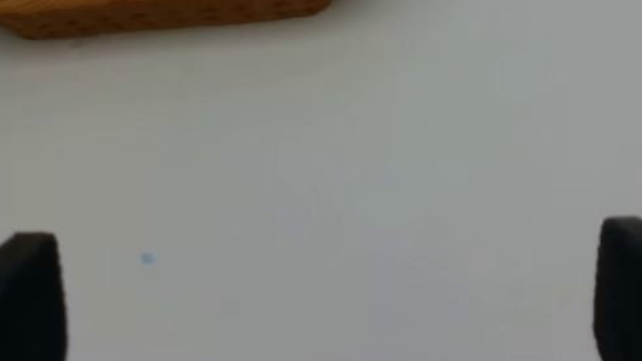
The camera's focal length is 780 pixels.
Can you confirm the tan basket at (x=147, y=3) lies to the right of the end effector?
Nope.
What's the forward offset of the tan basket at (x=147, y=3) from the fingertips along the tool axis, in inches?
15.9 in.
